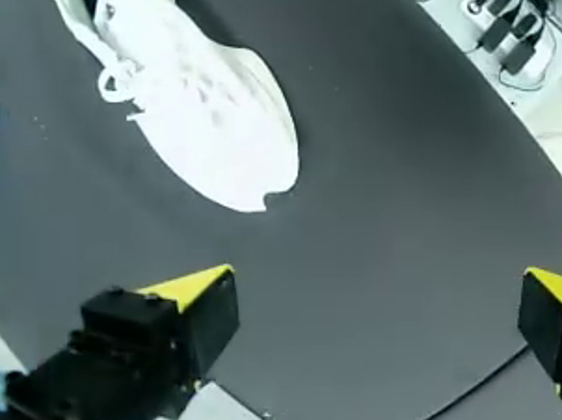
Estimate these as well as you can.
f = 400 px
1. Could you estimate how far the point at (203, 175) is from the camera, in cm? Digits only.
28.6
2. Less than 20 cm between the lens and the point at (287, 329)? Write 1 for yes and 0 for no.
0
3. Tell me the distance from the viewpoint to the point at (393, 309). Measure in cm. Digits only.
33.6
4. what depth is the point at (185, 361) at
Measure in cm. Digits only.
8.8
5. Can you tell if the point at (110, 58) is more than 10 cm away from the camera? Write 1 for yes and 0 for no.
1
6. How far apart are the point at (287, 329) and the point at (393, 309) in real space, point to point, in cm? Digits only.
10.0
